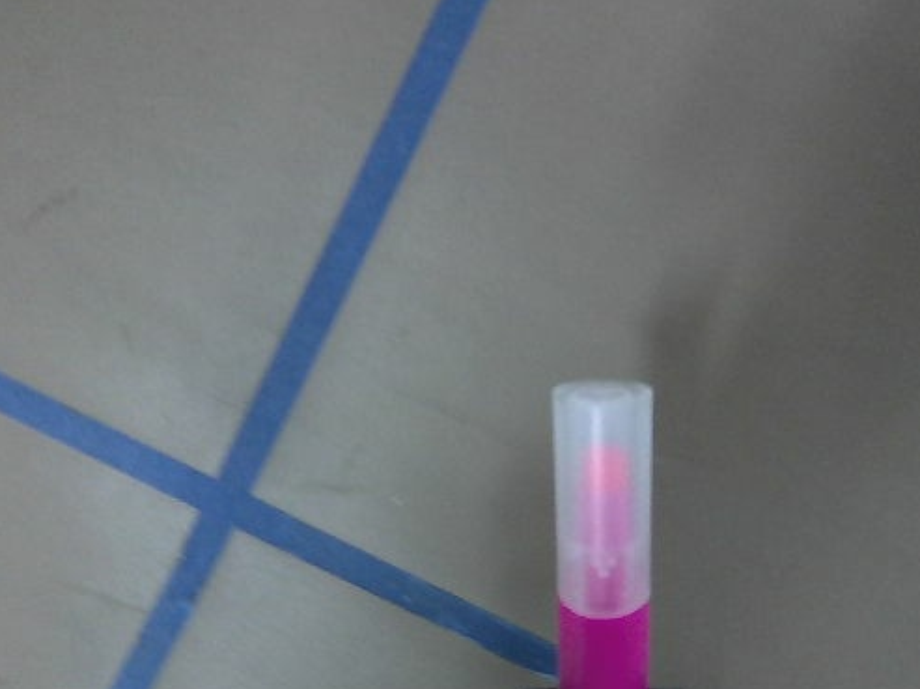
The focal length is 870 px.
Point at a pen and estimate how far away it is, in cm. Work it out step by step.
Location: (601, 417)
Edges: (560, 630), (648, 630)
Size in the image = 648 - 560 = 88 px
True size: about 1.5 cm
Distance = focal length * true size / size in the image = 870 * 1.5 / 88 = 14.8 cm
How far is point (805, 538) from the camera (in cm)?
23.1
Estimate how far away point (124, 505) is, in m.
0.23
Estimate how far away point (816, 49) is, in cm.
20.3
